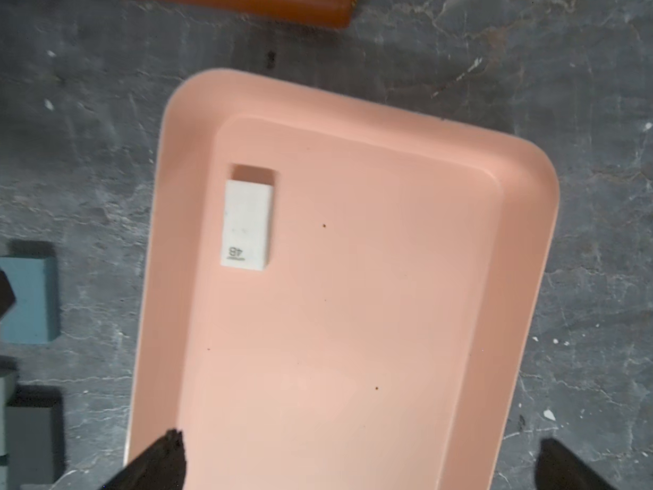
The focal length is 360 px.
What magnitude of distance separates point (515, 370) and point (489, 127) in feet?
0.427

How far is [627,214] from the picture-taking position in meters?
0.210

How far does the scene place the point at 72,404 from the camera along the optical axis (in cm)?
22.7

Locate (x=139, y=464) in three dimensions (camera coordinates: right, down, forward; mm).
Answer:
(-42, 46, 85)

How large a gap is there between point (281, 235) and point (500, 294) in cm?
13.1

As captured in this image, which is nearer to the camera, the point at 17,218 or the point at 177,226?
the point at 177,226

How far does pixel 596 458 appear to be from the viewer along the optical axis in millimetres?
223

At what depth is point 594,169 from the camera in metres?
0.207

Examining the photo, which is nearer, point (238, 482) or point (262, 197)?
point (262, 197)

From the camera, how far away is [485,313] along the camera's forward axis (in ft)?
0.675

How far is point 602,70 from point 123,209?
11.50 inches

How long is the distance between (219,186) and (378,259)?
0.098m

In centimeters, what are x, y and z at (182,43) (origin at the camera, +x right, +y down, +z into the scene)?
(-7.6, -10.1, 20.4)

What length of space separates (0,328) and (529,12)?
0.340 m

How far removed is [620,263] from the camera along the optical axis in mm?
212

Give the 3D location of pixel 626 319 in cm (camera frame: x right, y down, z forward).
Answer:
(19.9, 4.6, 21.5)

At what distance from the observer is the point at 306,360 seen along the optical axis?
8.53 inches

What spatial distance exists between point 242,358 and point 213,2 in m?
0.176

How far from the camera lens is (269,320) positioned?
0.215m

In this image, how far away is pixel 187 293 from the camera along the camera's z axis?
21.1 cm
